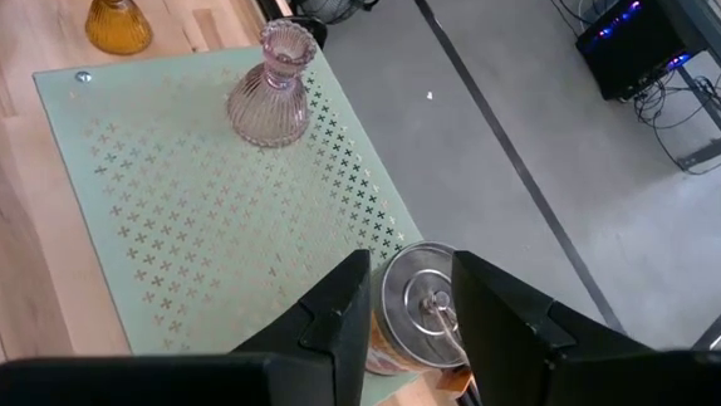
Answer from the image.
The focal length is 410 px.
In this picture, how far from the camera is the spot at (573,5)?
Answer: roughly 8.8 ft
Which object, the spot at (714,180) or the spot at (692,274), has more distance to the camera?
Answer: the spot at (714,180)
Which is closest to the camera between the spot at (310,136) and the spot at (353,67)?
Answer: the spot at (310,136)
